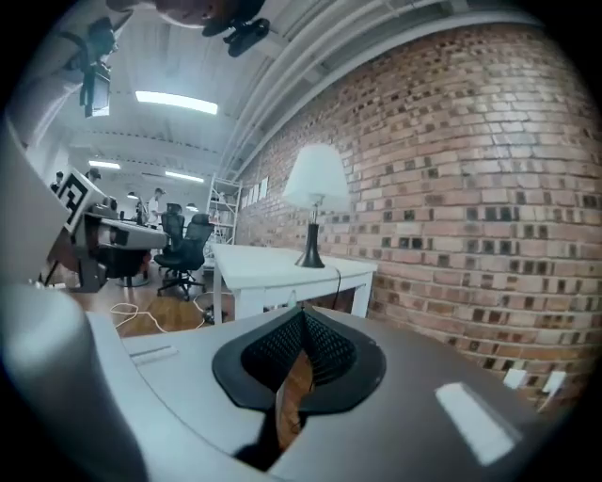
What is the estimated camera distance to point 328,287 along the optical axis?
1.347 feet

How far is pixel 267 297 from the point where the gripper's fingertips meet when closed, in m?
0.210

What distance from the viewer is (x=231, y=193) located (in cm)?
328.2

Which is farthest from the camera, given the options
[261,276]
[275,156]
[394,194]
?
[275,156]

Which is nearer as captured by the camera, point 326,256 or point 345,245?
point 345,245

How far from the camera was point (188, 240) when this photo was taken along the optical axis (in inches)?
57.39

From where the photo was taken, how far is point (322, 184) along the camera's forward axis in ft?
1.124

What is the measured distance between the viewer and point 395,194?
58.0 cm

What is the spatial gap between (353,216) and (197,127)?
145.28 inches

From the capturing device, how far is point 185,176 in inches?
137.28

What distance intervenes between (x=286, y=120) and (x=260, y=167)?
2.684 feet

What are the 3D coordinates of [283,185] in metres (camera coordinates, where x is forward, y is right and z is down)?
(1.420, -0.176, -0.539)

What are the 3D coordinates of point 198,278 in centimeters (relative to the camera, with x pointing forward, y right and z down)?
(214.5, -179.7, 71.9)

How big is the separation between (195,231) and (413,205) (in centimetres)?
246.3

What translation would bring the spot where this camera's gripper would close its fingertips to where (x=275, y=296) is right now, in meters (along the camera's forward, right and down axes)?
(0.195, -0.050, 0.078)

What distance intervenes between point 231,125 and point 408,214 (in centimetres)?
333.7

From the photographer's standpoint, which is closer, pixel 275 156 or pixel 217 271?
pixel 217 271

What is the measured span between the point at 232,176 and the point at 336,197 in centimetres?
482.4

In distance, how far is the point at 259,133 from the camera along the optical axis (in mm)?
2384

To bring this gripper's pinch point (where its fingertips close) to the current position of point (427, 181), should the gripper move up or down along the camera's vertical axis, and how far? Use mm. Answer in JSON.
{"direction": "up", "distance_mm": 296}

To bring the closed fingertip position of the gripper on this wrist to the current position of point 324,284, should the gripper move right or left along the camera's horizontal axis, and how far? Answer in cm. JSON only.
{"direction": "right", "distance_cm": 7.9}

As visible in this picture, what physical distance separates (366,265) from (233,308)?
1539mm

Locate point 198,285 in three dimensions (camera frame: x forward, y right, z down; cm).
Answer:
(168.8, -142.8, 67.7)

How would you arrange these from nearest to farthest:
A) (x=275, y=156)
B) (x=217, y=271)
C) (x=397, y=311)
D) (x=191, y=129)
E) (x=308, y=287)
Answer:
(x=308, y=287) → (x=397, y=311) → (x=217, y=271) → (x=275, y=156) → (x=191, y=129)

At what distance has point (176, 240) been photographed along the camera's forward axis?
193.9cm

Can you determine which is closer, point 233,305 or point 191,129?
point 233,305

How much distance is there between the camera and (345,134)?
32.67 inches
